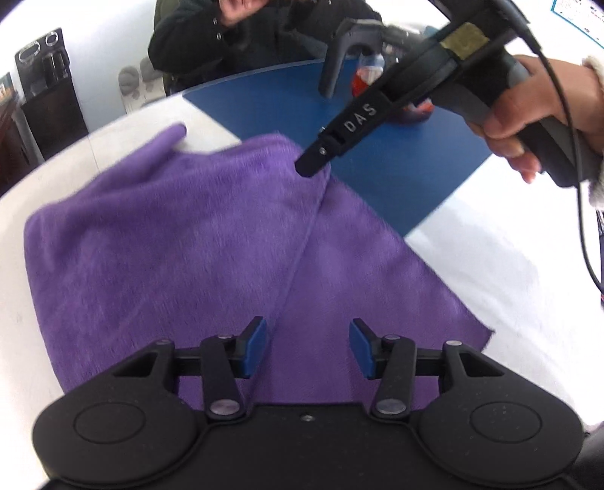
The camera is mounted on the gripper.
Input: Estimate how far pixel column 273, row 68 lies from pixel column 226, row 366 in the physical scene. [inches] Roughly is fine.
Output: 18 inches
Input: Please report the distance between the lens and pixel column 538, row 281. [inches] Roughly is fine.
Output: 7 inches
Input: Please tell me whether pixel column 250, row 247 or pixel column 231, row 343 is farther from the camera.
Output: pixel column 250, row 247
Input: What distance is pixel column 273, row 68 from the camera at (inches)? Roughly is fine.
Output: 15 inches
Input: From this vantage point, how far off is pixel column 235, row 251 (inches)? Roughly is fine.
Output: 7 inches
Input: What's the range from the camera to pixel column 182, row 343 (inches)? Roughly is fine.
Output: 5 inches
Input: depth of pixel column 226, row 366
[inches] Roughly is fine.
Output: 3 inches
